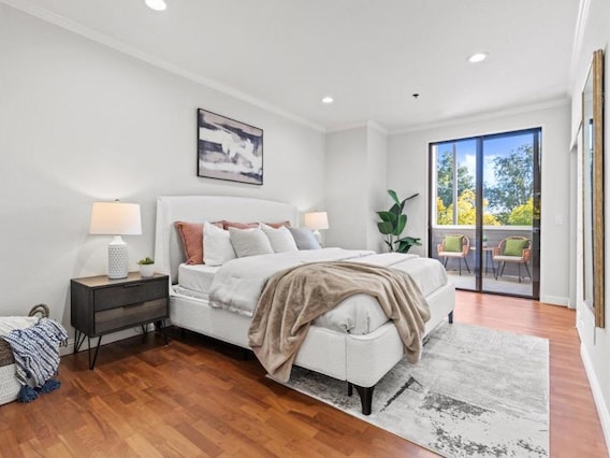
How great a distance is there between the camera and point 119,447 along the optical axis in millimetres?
1566

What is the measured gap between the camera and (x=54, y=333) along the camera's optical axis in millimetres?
2182

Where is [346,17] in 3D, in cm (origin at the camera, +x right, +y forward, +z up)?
(32, 264, 166)

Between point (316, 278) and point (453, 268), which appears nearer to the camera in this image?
point (316, 278)

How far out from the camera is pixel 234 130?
405 cm

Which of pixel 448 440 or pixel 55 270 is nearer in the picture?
pixel 448 440

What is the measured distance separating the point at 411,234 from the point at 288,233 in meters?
2.83

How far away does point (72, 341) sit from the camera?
2.67 meters

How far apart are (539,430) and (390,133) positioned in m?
5.02

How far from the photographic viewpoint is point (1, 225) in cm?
229

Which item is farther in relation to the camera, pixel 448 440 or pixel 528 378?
pixel 528 378

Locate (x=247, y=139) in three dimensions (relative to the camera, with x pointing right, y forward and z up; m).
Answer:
(-0.74, 4.23, 1.14)

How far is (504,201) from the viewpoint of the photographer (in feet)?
16.5

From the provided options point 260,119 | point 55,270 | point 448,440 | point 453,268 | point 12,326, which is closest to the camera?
point 448,440

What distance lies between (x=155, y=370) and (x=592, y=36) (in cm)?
385

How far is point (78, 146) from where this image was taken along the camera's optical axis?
8.87 feet

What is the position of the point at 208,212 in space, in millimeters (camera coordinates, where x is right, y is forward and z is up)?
(-1061, 3632, 183)

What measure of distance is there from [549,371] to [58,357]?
3451 millimetres

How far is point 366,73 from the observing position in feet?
12.0

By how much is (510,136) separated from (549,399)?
4029 mm

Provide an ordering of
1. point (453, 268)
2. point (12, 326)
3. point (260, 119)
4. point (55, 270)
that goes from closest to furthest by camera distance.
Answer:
point (12, 326) → point (55, 270) → point (260, 119) → point (453, 268)

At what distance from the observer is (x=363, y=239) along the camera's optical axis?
17.9 feet

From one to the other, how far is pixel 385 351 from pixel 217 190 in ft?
8.96
